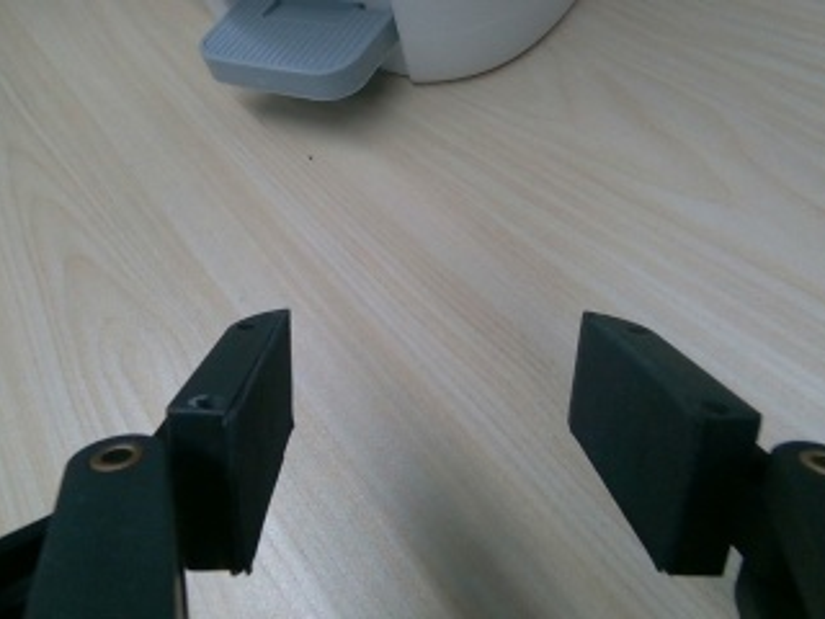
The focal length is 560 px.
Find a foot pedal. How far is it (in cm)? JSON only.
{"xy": [297, 47], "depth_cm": 18.9}
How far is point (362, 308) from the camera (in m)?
0.169
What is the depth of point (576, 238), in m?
0.166
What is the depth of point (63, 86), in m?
0.262
